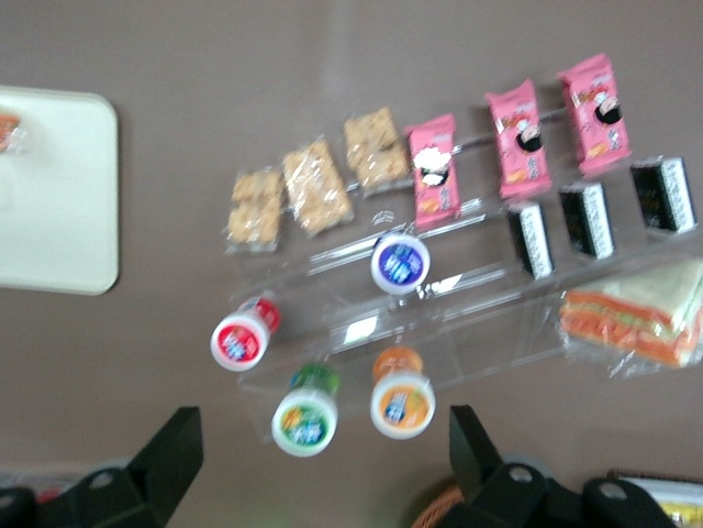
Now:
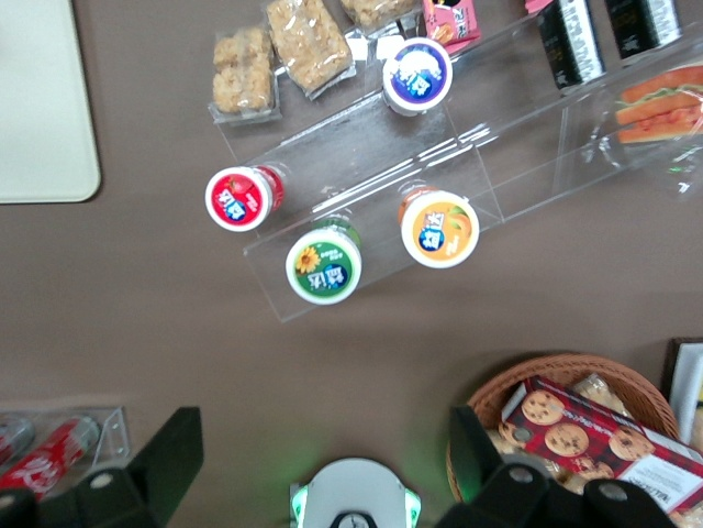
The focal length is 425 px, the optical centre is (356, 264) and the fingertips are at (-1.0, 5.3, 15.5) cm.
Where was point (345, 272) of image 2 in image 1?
[323, 428]
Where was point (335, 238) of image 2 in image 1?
[318, 402]
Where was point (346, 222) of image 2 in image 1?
[329, 367]
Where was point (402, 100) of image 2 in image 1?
[385, 282]
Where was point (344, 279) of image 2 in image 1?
[321, 434]
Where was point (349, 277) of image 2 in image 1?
[326, 432]
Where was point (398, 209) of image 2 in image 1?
[373, 360]
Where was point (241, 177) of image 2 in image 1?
[243, 327]
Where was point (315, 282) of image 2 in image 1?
[297, 433]
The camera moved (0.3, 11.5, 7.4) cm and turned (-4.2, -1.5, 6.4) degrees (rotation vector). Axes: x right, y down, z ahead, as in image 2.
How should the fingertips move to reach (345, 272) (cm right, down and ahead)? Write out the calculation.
Match in image 1: (323, 428)
Lens distortion: small
With the camera's turn undone = (323, 428) rotated by (4.2, 1.5, -6.4) degrees = (351, 395)
Shift in y = 395 - 272 = 123 px
Pixels from centre = 395 - 264 = 131 px
Depth = (focal length * move down - pixels from centre * move ahead) / shift = (425 * 11.5 - 131 * 7.4) / 123 = (4887.5 - 969.4) / 123 = 3918.1 / 123 = 31.9 cm
Right of the camera = (x - centre x) * depth / focal length = (345 - 356) * 31.9 / 425 = -0.8 cm
Down from the camera = (y - centre y) * depth / focal length = (272 - 264) * 31.9 / 425 = 0.6 cm
Offset = (right, down, depth) - fingertips = (-0.8, 0.6, 31.9) - (-1.0, 5.3, 15.5) = (0.2, -4.7, 16.4) cm
Between the fingers? no
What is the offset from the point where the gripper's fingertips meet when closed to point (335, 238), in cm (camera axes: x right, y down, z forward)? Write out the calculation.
Match in image 1: (318, 402)
Lens distortion: small
With the camera's turn undone = (318, 402) rotated by (4.2, 1.5, -6.4) degrees = (343, 371)
Shift in y = 371 - 238 = 133 px
Pixels from centre = 371 - 264 = 107 px
Depth = (focal length * move down - pixels from centre * move ahead) / shift = (425 * 11.5 - 107 * 7.4) / 133 = (4887.5 - 791.8) / 133 = 4095.7 / 133 = 30.8 cm
Right of the camera = (x - centre x) * depth / focal length = (335 - 356) * 30.8 / 425 = -1.5 cm
Down from the camera = (y - centre y) * depth / focal length = (238 - 264) * 30.8 / 425 = -1.9 cm
Offset = (right, down, depth) - fingertips = (-1.5, -1.9, 30.8) - (-1.0, 5.3, 15.5) = (-0.5, -7.2, 15.3) cm
Between the fingers? no
